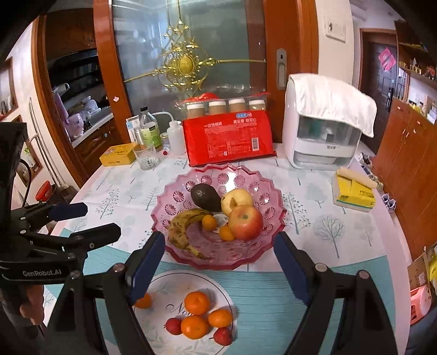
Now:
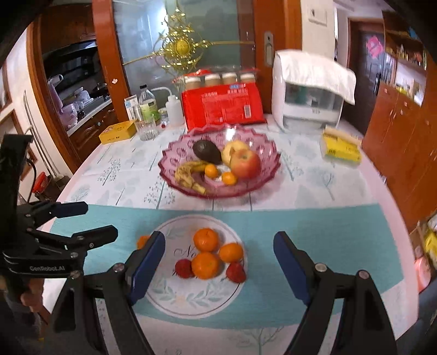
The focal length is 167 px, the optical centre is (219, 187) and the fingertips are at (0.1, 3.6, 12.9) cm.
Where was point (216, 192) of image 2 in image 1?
[210, 256]
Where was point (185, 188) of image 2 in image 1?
[177, 249]
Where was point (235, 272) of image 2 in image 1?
[222, 337]
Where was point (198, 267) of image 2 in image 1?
[187, 327]
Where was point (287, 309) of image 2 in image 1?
out of view
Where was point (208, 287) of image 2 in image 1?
[196, 343]
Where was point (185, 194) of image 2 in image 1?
[176, 257]
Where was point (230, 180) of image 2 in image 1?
[228, 237]
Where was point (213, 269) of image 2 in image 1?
[201, 332]
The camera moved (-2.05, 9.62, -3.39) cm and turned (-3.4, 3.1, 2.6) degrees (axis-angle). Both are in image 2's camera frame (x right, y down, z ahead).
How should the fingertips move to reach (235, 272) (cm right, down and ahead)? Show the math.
In image 1: (222, 337)
Lens distortion: too large to triangulate
Estimated depth ≈ 22.9 cm
Right of the camera ≈ 2.5 cm
Down from the camera ≈ 12.7 cm
Offset = (right, down, depth) − fingertips = (2.5, 12.7, 22.9) − (0.1, 3.6, 12.9) = (2.4, 9.1, 10.0) cm
Between the fingers? no
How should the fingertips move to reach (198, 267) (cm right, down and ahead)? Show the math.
In image 1: (187, 327)
Lens distortion: too large to triangulate
Estimated depth ≈ 23.4 cm
Right of the camera ≈ -3.2 cm
Down from the camera ≈ 12.1 cm
Offset = (right, down, depth) − fingertips = (-3.2, 12.1, 23.4) − (0.1, 3.6, 12.9) = (-3.3, 8.5, 10.5) cm
Between the fingers? no
